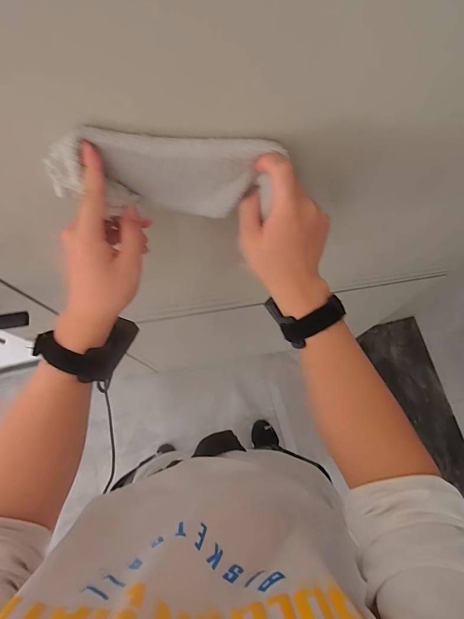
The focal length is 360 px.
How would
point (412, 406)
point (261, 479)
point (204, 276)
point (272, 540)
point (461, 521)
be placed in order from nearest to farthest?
point (461, 521) → point (272, 540) → point (261, 479) → point (204, 276) → point (412, 406)

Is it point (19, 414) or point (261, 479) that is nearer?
point (19, 414)

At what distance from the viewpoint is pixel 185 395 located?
1.489 metres

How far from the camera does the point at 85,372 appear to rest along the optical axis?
344 millimetres

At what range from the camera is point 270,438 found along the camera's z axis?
1358 millimetres

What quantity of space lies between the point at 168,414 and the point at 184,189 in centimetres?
127.3

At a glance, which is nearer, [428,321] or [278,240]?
[278,240]

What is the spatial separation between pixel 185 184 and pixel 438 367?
1.513 meters

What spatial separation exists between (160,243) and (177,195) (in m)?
0.454

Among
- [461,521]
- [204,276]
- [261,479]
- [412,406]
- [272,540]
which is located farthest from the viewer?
[412,406]

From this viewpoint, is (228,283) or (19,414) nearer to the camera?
(19,414)

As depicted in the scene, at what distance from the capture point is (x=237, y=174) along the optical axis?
34.1cm

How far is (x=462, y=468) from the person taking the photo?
4.491 ft

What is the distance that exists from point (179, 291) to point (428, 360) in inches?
45.93

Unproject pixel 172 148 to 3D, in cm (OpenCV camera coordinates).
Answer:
(-4.9, -13.4, 29.8)

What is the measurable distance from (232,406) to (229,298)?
81.4 centimetres

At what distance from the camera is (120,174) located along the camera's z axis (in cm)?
31.4

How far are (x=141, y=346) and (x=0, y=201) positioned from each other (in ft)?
3.251

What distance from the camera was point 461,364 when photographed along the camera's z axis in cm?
146.4

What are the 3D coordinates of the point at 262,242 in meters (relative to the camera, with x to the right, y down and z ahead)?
(0.029, -0.063, 0.339)

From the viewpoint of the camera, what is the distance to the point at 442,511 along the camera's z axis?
293 millimetres

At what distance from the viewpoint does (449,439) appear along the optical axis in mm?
1394

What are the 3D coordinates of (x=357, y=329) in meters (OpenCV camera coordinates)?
(0.423, 0.069, 1.209)
